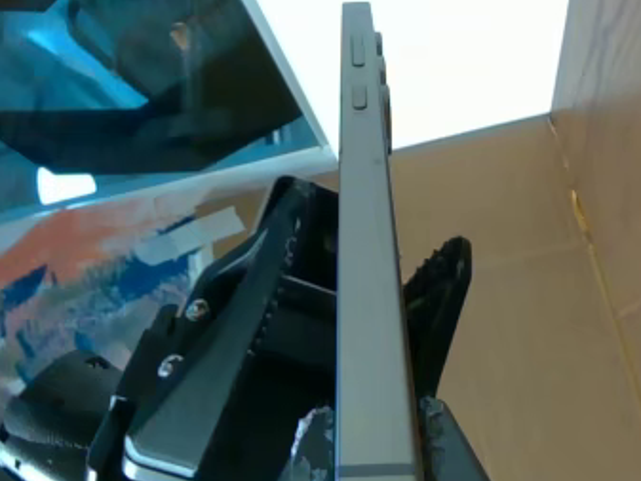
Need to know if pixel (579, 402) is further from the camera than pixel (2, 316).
no
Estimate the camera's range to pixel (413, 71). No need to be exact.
about 0.82 m
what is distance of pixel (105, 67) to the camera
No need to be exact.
about 0.83 m
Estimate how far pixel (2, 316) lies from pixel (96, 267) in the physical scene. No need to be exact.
about 0.18 m
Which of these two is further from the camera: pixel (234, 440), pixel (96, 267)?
pixel (96, 267)
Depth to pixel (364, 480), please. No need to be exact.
about 0.07 m
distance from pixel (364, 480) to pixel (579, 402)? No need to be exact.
about 0.85 m
